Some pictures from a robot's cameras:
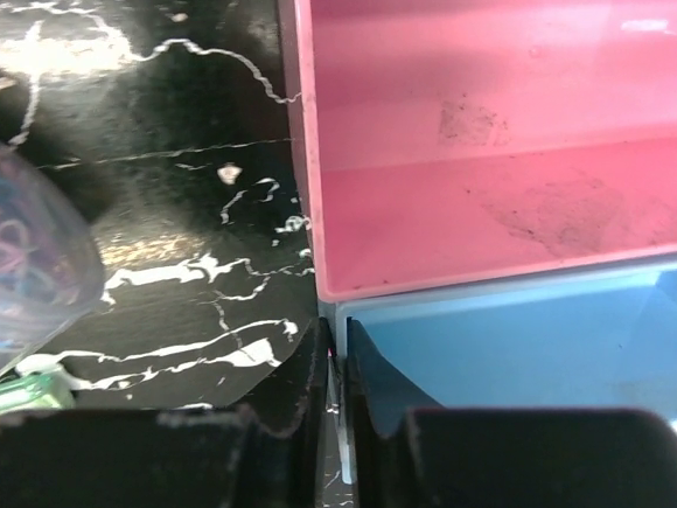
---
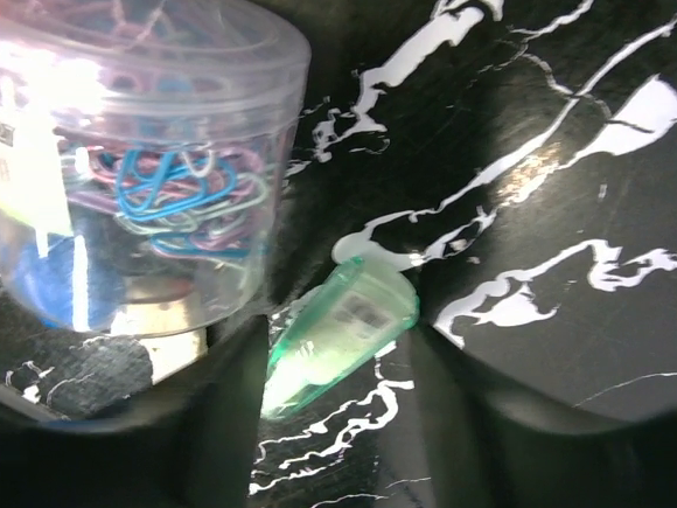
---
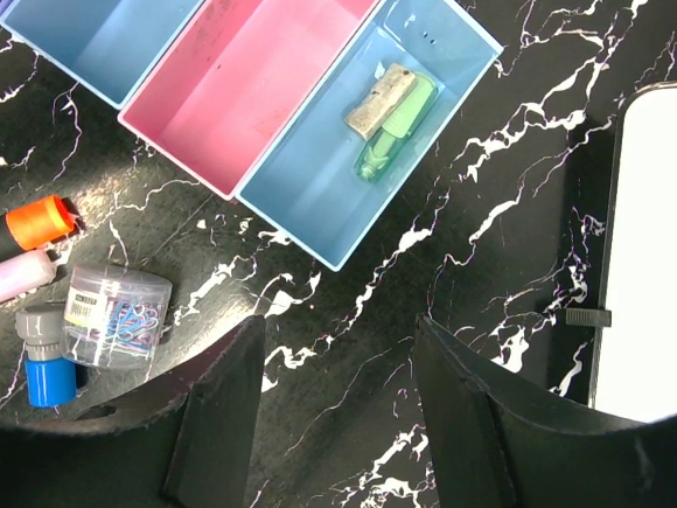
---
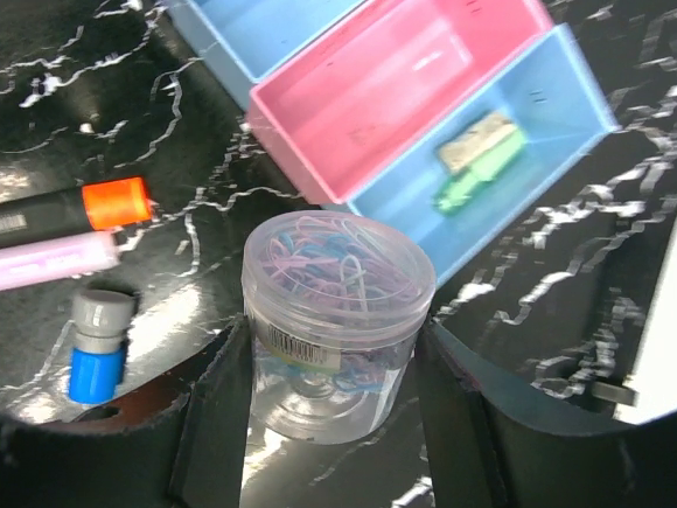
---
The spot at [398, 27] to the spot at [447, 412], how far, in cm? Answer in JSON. {"value_cm": 29.3}
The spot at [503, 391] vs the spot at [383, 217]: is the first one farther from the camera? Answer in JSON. {"value": false}
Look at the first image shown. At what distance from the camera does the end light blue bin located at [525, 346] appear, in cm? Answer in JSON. {"value_cm": 17.3}
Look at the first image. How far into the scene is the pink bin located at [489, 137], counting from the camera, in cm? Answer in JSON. {"value_cm": 16.2}
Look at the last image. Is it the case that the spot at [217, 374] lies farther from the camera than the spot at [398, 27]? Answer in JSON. {"value": false}
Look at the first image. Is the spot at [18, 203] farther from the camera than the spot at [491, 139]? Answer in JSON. {"value": false}
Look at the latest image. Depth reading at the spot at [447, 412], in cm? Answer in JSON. {"value_cm": 10.4}
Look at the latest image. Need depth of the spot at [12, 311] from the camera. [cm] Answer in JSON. {"value_cm": 27.7}
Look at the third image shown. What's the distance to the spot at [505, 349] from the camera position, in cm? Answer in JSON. {"value_cm": 36.2}
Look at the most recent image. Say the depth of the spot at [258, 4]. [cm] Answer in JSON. {"value_cm": 29.9}
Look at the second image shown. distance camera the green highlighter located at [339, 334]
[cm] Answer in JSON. {"value_cm": 13.7}
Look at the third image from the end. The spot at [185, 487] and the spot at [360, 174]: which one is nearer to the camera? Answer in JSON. {"value": "spot at [185, 487]"}
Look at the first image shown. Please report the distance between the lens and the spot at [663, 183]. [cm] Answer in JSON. {"value_cm": 14.7}
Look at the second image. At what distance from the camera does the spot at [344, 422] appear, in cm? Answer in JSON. {"value_cm": 18.6}
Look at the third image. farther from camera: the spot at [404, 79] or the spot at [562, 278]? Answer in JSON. {"value": "spot at [562, 278]"}
